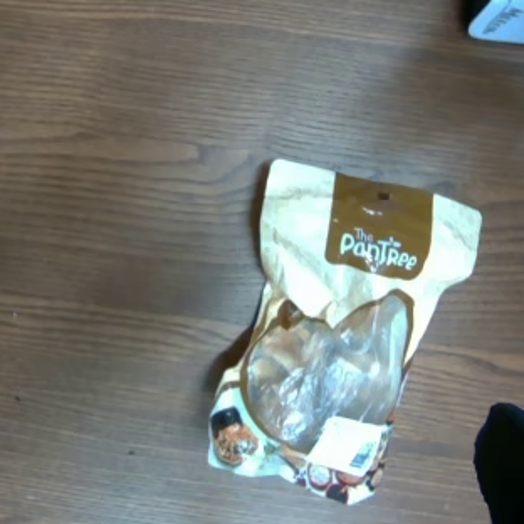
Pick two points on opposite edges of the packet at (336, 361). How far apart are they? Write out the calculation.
Actual size ≈ 21.3 cm
Endpoints: (306, 488), (380, 183)
Apparent size = √((380 - 306)² + (488 - 183)²) = 314 px
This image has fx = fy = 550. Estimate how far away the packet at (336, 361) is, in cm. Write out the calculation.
Depth = focal length × actual size / apparent size = 550 × 21.3 / 314 = 37.3 cm
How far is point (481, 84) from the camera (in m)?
0.393
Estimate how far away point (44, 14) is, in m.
0.390
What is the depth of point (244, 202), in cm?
39.4
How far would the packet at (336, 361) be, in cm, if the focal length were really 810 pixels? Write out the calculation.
Depth = focal length × actual size / apparent size = 810 × 21.3 / 314 = 54.9 cm
